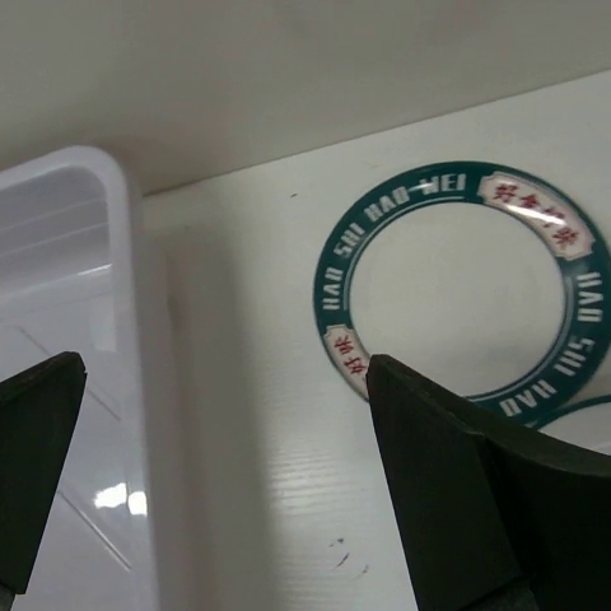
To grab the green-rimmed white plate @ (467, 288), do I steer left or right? Pretty sure it's right.
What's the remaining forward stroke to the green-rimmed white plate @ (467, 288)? 13.6 cm more.
